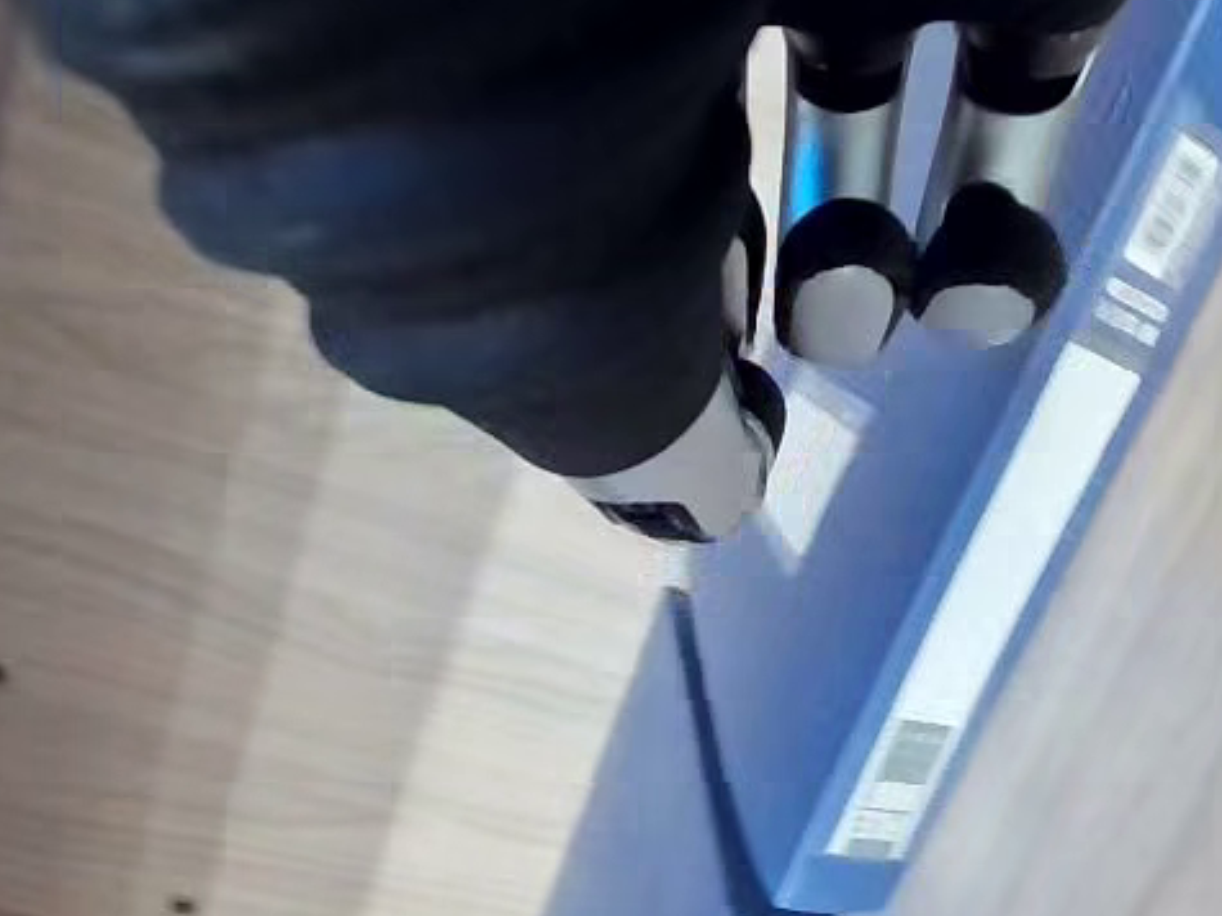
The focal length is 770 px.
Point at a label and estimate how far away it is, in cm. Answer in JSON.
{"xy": [1089, 392], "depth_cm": 17.9}
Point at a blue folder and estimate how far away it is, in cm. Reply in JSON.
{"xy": [1187, 96], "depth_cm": 15.9}
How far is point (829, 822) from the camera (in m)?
0.21
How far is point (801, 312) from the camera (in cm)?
10.8
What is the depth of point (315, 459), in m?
0.38
